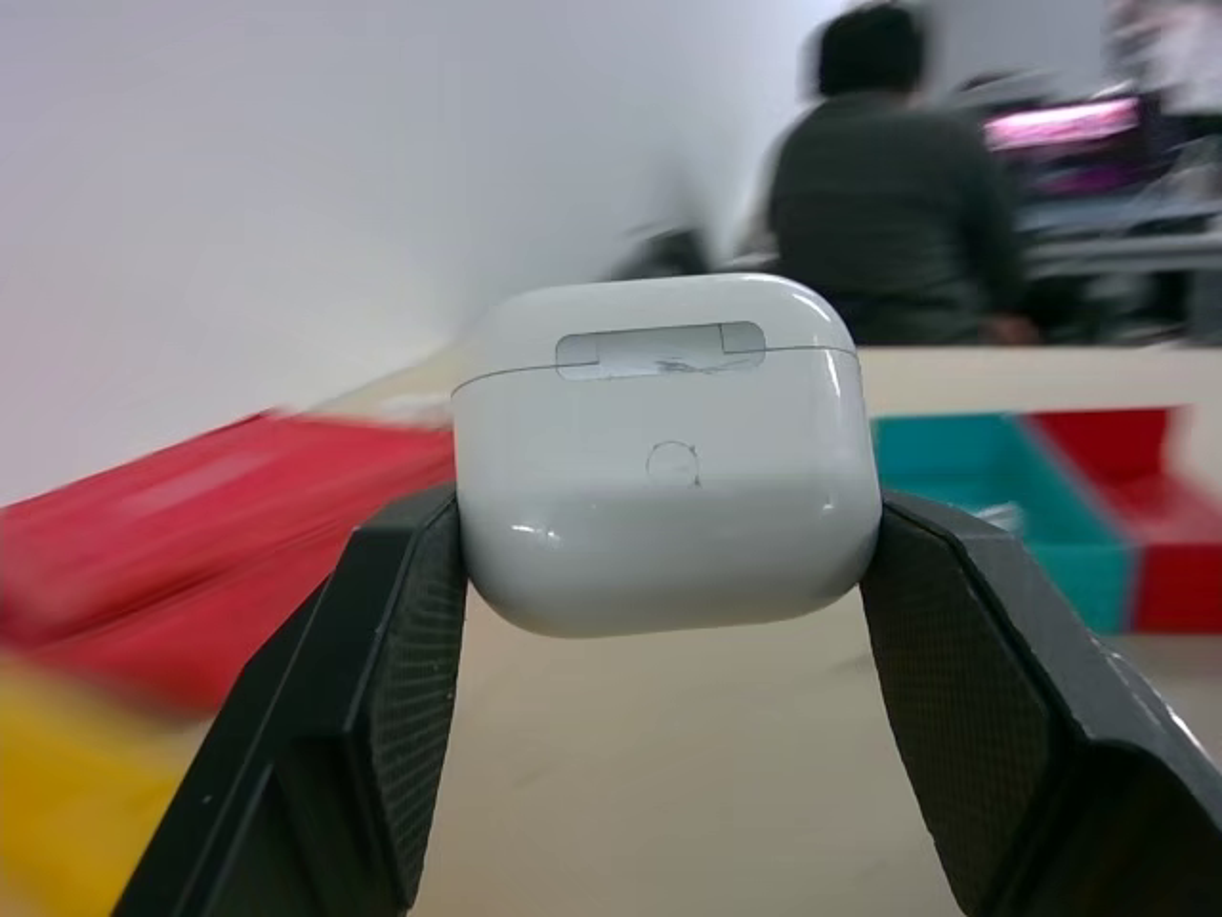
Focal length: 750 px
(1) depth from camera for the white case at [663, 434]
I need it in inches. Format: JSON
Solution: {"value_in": 3.5}
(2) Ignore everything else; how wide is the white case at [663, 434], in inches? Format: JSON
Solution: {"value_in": 2.0}
